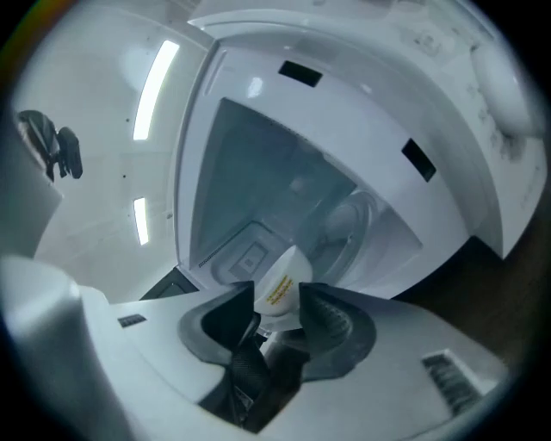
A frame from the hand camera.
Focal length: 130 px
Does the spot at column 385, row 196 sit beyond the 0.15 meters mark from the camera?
Nope
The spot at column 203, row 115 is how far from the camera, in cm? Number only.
8
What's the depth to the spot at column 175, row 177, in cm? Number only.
11
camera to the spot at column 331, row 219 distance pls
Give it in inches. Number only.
10
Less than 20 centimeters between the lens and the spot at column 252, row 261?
Nope
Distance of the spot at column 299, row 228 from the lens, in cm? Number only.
40
